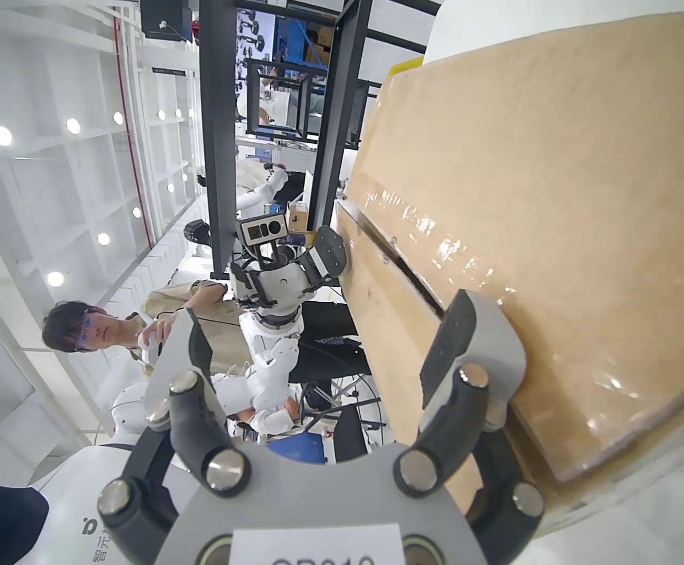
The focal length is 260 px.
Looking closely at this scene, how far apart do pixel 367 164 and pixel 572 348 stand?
23.4 cm

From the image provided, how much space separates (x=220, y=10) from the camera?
1.769 feet

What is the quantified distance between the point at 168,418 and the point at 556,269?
12.2 centimetres

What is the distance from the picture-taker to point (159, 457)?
0.071m

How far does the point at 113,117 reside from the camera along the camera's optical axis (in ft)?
12.788

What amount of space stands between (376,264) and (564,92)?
15.9 cm

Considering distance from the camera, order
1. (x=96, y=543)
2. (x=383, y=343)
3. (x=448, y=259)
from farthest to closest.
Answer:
(x=96, y=543) → (x=383, y=343) → (x=448, y=259)

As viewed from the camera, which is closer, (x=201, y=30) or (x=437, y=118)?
(x=437, y=118)

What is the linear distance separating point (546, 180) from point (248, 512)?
0.123m

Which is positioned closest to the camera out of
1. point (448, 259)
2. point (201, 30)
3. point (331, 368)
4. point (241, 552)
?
point (241, 552)

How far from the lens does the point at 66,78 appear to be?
9.742 ft

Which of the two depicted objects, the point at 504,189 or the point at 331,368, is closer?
the point at 504,189

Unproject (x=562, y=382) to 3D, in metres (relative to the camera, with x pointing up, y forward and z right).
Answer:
(-0.028, 0.070, 0.066)

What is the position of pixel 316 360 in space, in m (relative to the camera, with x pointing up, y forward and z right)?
(-0.283, 0.962, -0.059)

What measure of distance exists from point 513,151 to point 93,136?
216.52 inches

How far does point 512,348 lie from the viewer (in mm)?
75

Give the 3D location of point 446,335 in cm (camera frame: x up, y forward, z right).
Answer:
(-1.8, 8.9, 4.0)

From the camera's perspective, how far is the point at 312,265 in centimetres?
31.4

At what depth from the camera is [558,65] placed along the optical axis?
82mm

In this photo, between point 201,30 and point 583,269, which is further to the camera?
point 201,30

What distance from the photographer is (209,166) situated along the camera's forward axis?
2.153 ft

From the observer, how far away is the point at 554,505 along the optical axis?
7.3 cm

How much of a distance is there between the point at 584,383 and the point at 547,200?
56 mm
